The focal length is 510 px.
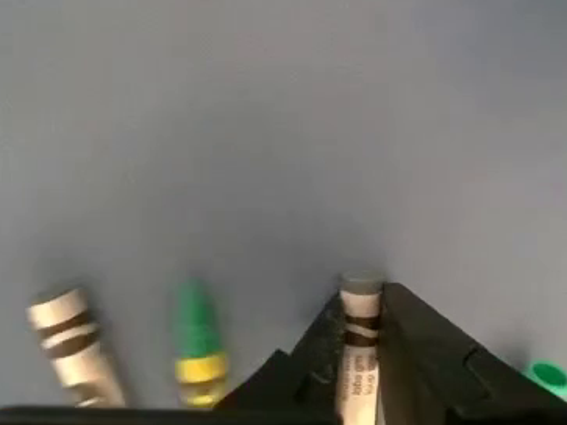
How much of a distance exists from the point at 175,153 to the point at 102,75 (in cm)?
1.9

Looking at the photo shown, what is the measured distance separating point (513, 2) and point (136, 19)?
7.5 cm

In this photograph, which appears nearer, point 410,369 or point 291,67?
point 410,369

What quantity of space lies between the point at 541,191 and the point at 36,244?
0.106 metres

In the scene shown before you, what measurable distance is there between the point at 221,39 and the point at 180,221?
35mm

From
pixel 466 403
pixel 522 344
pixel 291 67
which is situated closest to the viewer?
pixel 466 403

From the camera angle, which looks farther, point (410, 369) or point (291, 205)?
point (291, 205)

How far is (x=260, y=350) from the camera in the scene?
108 millimetres

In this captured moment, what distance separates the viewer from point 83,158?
9.5cm

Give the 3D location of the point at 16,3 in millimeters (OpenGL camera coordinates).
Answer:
(-46, 36, -88)

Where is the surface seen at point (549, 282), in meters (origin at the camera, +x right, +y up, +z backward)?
(0.062, -0.016, -0.117)

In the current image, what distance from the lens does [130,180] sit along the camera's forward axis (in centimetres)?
9.7

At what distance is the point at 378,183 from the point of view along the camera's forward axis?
105 millimetres

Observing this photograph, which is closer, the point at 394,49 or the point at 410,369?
the point at 410,369

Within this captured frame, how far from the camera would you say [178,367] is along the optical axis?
0.344 feet

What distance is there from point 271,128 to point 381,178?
0.025 metres

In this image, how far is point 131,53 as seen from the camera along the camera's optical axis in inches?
3.65

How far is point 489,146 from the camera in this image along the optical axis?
0.354 feet

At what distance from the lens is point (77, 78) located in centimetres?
9.2

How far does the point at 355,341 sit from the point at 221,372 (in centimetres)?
3.2

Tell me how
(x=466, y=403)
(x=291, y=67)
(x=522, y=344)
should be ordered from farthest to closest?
(x=522, y=344) > (x=291, y=67) > (x=466, y=403)

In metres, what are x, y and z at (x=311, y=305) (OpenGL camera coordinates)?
(0.006, -0.020, -0.108)

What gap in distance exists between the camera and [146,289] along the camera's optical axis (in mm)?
101
